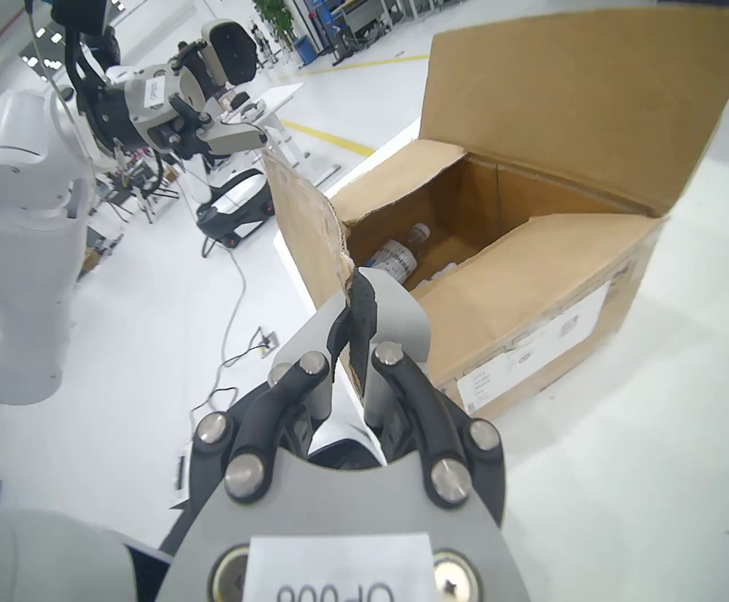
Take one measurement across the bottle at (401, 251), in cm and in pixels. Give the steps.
True size ≈ 5.3 cm
Edge pixels: (389, 240), (417, 266)
Size in the image = sqrt((417 - 389)^2 + (266 - 240)^2) = 38 px
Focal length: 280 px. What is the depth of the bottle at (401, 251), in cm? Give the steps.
Distance from the camera = focal length * true size / size in the image = 280 * 5.3 / 38 = 39.1 cm
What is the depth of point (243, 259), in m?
2.11
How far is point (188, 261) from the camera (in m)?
2.55
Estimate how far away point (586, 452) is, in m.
0.23
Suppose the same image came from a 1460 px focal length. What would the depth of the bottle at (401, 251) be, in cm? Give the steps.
Distance from the camera = focal length * true size / size in the image = 1460 * 5.3 / 38 = 203.6 cm
